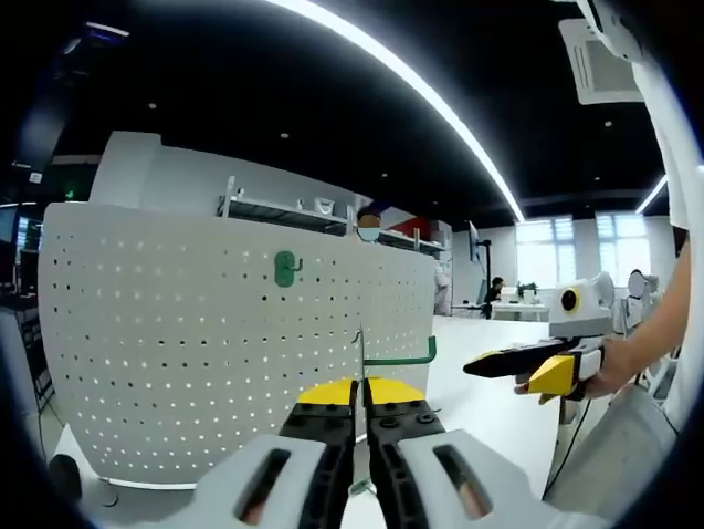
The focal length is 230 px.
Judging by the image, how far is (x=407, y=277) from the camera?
1.486 feet

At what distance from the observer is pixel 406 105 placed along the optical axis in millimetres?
1948

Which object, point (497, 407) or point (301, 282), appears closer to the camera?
point (301, 282)

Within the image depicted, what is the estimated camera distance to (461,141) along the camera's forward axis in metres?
2.433

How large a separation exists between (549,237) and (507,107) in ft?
13.394

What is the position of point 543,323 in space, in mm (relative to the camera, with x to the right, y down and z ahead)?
(1453, 443, 1294)

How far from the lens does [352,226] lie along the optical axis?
2840 mm

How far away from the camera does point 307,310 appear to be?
304mm

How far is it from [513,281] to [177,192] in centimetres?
647.9

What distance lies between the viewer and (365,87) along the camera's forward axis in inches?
67.94

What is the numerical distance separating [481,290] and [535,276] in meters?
3.882

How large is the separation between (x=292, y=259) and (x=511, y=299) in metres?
3.982

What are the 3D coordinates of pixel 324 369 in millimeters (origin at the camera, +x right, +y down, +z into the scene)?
(-41, 152, 316)

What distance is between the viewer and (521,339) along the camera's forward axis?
1.000 metres

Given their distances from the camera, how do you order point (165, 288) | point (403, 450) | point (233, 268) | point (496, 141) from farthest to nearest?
point (496, 141), point (233, 268), point (165, 288), point (403, 450)

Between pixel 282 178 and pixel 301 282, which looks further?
pixel 282 178

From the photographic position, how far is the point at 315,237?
0.317 meters

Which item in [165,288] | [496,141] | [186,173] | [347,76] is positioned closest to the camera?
[165,288]

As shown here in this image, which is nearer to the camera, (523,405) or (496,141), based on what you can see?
(523,405)

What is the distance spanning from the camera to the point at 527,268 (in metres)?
4.465

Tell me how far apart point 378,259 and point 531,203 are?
202.37 inches

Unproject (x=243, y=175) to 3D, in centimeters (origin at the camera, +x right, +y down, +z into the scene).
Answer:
(-137.3, -113.0, 258.9)

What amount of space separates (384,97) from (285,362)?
2399 mm
